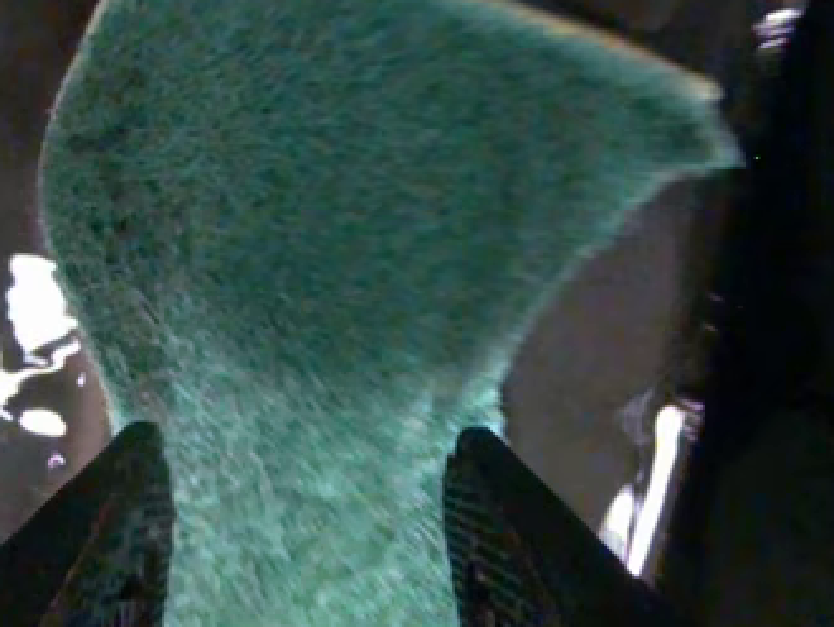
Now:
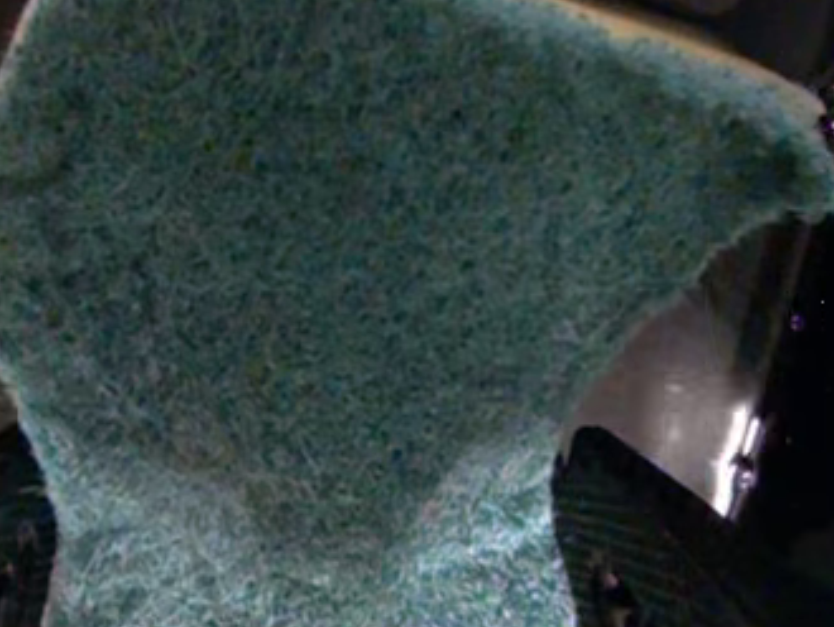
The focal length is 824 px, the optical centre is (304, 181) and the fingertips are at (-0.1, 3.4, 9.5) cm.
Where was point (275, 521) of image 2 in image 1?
[286, 441]
